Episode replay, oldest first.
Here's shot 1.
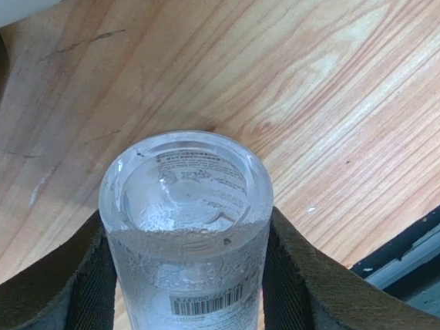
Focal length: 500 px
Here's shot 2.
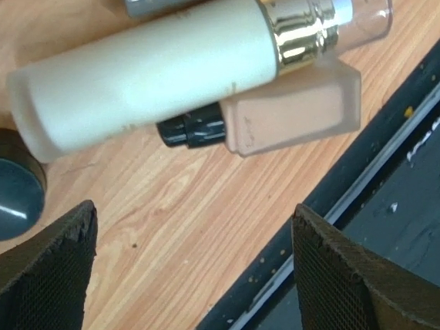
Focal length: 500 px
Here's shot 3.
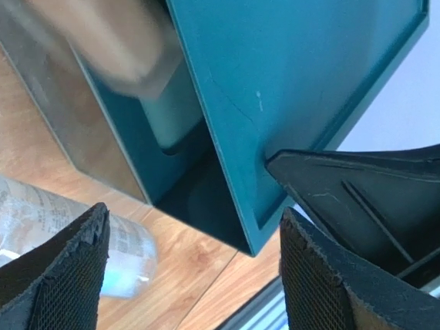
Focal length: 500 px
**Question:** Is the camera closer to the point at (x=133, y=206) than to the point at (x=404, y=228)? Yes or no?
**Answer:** no

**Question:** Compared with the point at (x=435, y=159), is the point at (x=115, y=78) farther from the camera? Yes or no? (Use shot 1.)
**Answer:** no

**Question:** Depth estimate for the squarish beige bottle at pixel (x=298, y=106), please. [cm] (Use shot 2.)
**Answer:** 24.0cm

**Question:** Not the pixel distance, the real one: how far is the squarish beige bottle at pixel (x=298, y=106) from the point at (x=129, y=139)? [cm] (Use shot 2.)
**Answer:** 8.7cm

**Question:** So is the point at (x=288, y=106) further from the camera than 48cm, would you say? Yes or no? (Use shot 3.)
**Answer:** no

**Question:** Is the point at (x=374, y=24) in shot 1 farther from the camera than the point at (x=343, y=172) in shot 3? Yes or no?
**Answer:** no

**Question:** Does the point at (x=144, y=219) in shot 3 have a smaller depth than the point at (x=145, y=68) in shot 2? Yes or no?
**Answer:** no

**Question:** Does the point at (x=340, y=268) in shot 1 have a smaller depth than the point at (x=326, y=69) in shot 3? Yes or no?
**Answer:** yes

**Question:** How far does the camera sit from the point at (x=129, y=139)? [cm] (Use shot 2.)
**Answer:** 25.8cm

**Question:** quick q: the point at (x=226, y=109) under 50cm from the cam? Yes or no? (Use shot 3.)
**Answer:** yes

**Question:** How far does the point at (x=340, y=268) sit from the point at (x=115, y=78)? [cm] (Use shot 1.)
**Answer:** 6.5cm

